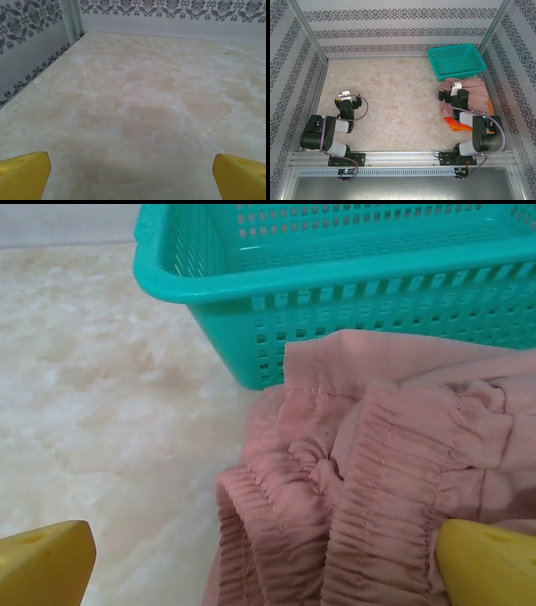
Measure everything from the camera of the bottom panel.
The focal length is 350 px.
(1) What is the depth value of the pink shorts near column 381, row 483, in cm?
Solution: 10.2 centimeters
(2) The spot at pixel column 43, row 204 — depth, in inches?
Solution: 16.2 inches
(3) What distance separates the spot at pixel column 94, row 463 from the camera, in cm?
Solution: 21.5 centimeters
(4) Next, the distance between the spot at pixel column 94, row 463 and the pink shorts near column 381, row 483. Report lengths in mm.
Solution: 181 millimeters
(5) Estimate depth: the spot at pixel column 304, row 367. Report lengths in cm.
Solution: 15.4 centimeters
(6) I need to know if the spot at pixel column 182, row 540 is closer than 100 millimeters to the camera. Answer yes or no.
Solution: no
